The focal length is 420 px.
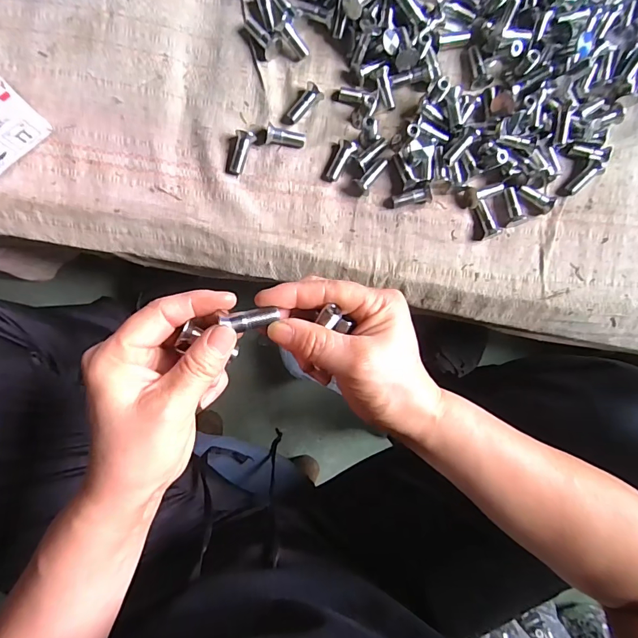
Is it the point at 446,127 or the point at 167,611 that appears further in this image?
the point at 446,127

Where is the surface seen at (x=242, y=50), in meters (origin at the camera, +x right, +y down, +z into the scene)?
(-0.069, -0.242, 0.376)

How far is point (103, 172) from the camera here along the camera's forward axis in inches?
14.36

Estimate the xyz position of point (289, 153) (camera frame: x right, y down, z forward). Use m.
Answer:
(-0.026, -0.149, 0.377)

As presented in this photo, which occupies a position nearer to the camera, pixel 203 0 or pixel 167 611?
pixel 167 611

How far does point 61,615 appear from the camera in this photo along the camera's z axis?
211 millimetres

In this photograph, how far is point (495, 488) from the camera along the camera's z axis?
24.8 centimetres

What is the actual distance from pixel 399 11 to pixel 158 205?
27.2cm

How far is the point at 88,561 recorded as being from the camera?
0.211 metres

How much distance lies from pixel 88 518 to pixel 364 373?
157 mm

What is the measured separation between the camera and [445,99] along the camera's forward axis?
0.379 m

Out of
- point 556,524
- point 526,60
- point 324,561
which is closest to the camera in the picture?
point 556,524

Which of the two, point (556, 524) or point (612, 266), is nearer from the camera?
point (556, 524)

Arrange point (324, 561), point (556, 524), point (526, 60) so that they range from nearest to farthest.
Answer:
point (556, 524) → point (324, 561) → point (526, 60)

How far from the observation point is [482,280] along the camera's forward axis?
39.7cm

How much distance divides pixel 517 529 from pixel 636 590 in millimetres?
66

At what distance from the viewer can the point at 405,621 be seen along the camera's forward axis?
0.262m

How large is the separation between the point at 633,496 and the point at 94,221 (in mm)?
447

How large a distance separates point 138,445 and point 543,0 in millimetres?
480

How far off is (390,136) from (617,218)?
0.238 metres

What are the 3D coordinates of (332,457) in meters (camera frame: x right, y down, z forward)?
(0.023, 0.232, 0.698)

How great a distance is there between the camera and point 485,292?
0.402 m

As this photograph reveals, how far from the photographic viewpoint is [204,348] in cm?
22.0
